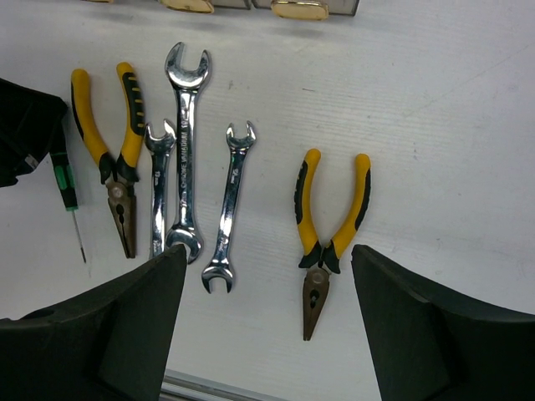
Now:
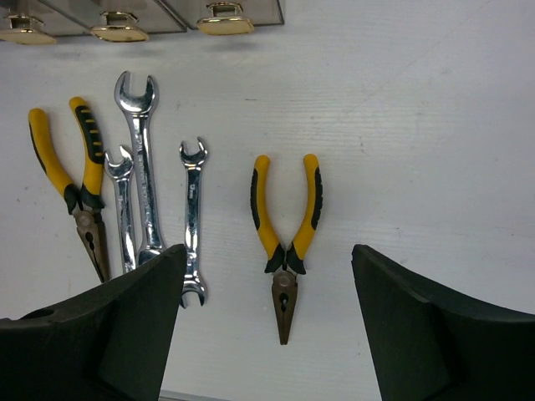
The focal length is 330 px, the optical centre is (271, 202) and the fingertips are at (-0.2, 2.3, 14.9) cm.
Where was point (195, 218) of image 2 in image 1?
[233, 204]
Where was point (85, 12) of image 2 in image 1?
out of view
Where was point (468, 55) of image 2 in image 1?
out of view
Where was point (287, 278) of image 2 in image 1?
[321, 275]
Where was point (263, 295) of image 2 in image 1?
[294, 289]
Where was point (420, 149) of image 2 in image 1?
[474, 163]
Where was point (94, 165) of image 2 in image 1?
[134, 136]
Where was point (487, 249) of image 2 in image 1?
[525, 270]
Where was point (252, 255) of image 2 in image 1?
[287, 248]
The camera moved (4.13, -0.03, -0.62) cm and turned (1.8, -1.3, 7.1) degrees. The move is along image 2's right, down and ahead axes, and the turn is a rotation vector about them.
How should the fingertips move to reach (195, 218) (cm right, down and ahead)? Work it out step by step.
Match in image 1: (233, 204)
Lens distortion: small
Without the rotation = (233, 204) rotated by (-1.8, 1.3, -7.1) degrees = (242, 219)
Shift in x = 242 - 195 = 47 px
Pixels from centre = 242 - 271 = -29 px
Depth = (focal length × move right - pixels from centre × move ahead) / shift = (330 × 4.13 - (-29) × (-0.62)) / 47 = (1362.9 - 17.98) / 47 = 1344.92 / 47 = 28.6 cm
Right of the camera = (x - centre x) × depth / focal length = (195 - 271) × 28.6 / 330 = -6.6 cm
Down from the camera = (y - centre y) × depth / focal length = (218 - 202) × 28.6 / 330 = 1.4 cm
From the fingertips = (right, down, depth) - fingertips = (-6.6, 1.4, 28.6) - (-0.2, 2.3, 14.9) = (-6.4, -0.9, 13.7) cm
Between the fingers? no
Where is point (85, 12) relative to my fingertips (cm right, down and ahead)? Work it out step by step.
Match in image 1: out of view, so can't triangulate
Depth by eye ≈ 24.1 cm
Right of the camera ≈ -13.8 cm
Down from the camera ≈ -14.1 cm
From the fingertips = (right, down, depth) - fingertips = (-13.8, -14.1, 24.1) - (-0.2, 2.3, 14.9) = (-13.6, -16.4, 9.2) cm
Between the fingers? no
